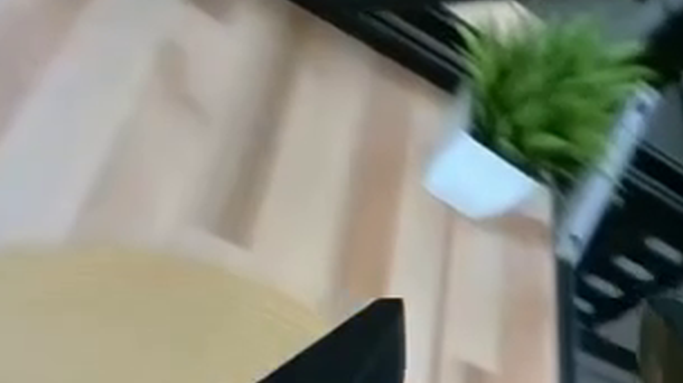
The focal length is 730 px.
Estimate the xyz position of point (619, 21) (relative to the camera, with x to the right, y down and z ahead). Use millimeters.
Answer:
(185, -114, 462)

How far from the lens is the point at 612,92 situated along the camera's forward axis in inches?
17.32

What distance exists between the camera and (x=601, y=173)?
55.5 cm

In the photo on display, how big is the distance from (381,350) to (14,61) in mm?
380

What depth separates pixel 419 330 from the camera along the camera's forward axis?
0.449 m

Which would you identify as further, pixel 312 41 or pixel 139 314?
pixel 312 41

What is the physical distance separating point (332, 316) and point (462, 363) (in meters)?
0.093

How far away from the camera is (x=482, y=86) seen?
454mm

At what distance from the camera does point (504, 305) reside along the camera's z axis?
1.633 feet

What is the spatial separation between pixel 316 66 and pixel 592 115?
201 mm

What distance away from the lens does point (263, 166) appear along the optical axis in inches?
18.03

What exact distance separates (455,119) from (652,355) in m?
0.414

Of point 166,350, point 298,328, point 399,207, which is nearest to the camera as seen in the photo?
point 166,350

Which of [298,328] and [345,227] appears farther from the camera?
[345,227]

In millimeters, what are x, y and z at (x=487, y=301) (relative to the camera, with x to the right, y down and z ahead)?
(101, 76, 491)

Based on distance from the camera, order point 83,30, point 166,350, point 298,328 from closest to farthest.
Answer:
point 166,350 → point 298,328 → point 83,30

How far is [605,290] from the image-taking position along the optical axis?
0.740 metres

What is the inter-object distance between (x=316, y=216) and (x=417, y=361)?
0.356 feet

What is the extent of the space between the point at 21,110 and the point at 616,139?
0.406m

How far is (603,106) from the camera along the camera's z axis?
440mm

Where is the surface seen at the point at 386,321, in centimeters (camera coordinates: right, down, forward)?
(0.6, 1.7, 9.6)

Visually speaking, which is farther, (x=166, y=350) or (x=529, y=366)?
(x=529, y=366)

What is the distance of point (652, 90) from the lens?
0.551 meters
